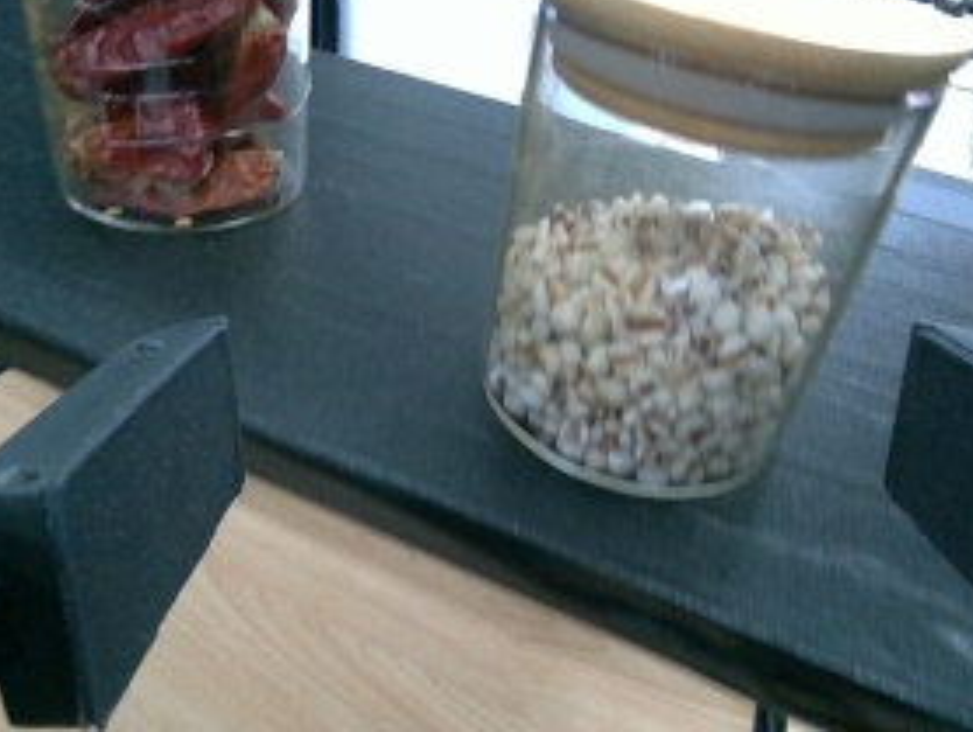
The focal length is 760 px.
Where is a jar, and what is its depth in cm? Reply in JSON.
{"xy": [729, 96], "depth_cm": 10.1}
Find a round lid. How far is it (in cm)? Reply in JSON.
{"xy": [782, 26], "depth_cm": 9.9}
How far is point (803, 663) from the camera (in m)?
0.12
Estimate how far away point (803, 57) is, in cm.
9.6
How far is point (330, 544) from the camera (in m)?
0.38
